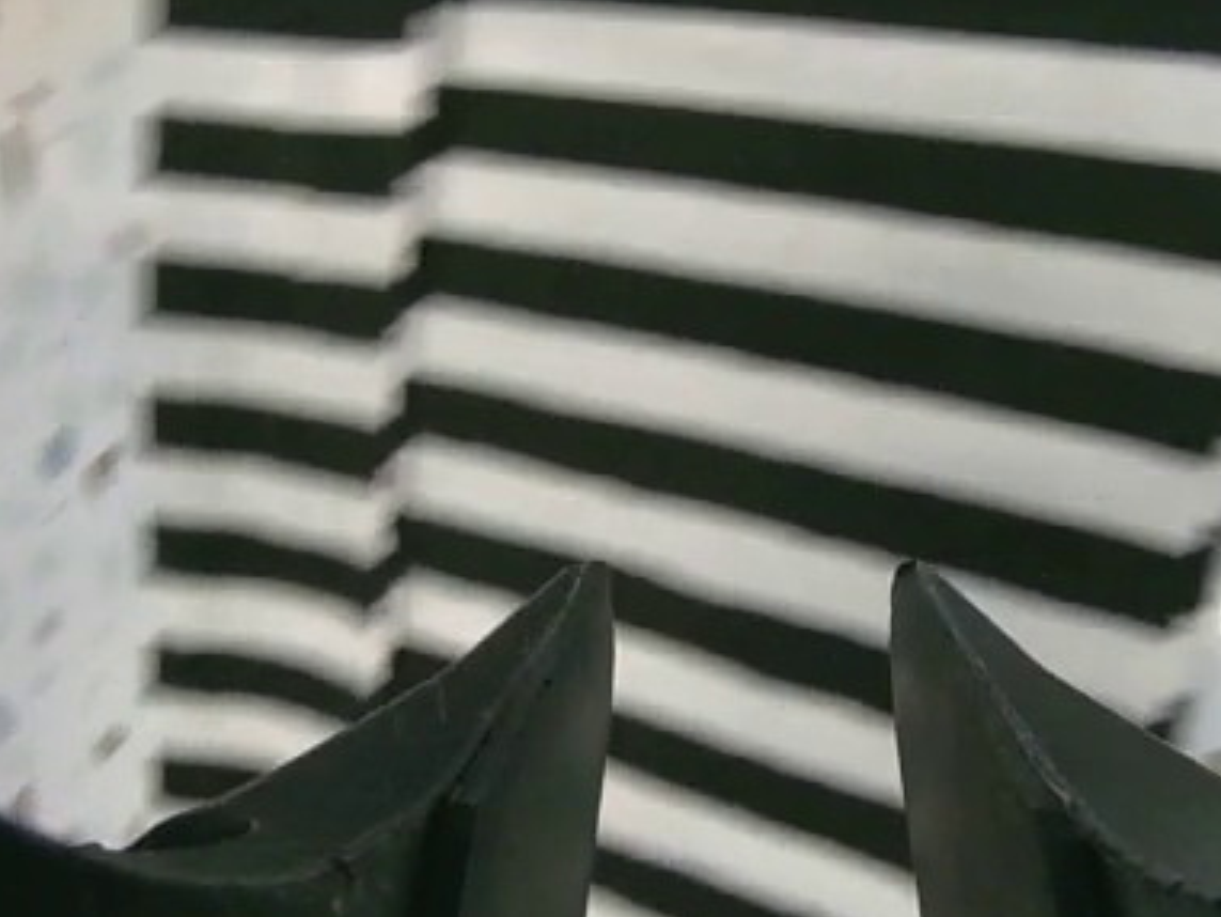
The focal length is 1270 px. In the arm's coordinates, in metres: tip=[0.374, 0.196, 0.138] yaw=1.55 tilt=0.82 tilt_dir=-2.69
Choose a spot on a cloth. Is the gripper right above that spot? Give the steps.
Cloth: at (799, 136)
Going straight down, the gripper lands at: (1019, 440)
Offset right in the picture: about -0.048 m
Offset up in the picture: about 0.061 m
Picture right, in the arm's axes = (cos(yaw), sin(yaw)) = (cos(1.55), sin(1.55)) = (0.021, 1.000)
Picture up, in the arm's axes = (-sin(yaw), cos(yaw)) = (-1.000, 0.021)
Move = offset right * picture right + offset up * picture up = -0.048 * (0.021, 1.000) + 0.061 * (-1.000, 0.021) = (-0.062, -0.047) m
Goal = tip + move = (0.374, 0.196) + (-0.062, -0.047) = (0.312, 0.149) m
Length of the move = sqrt((-0.062)^2 + (-0.047)^2) = 0.078 m
Lined up (within 0.02 m)? 0.078 >= 0.02, so no
